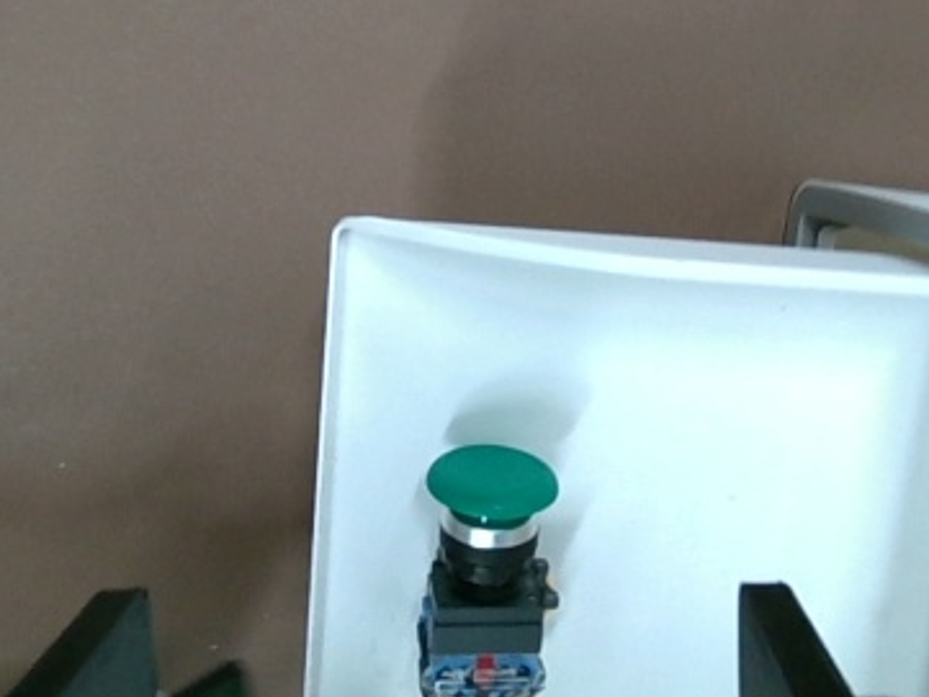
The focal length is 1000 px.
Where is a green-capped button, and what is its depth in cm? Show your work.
Location: (490, 487)
Edge pixels: (428, 486), (557, 486)
Size in pixels = 557 - 428 = 129 px
True size ≈ 3.7 cm
Distance = focal length × true size / size in pixels = 1000 × 3.7 / 129 = 28.7 cm
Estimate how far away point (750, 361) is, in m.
0.318
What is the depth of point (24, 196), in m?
0.353
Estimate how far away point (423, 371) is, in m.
0.301
